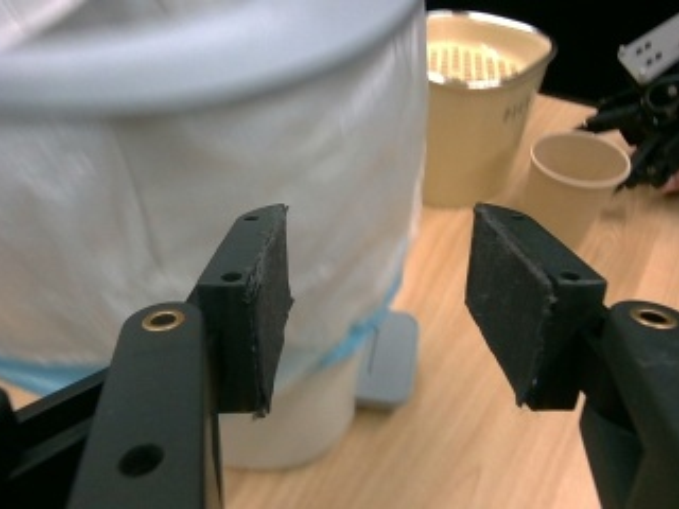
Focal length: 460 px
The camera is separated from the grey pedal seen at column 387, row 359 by 0.292 meters.
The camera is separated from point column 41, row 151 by 0.103 meters.
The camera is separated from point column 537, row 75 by 0.374 meters.
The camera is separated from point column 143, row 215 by 0.116 meters.
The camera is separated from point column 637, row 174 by 0.391 meters.
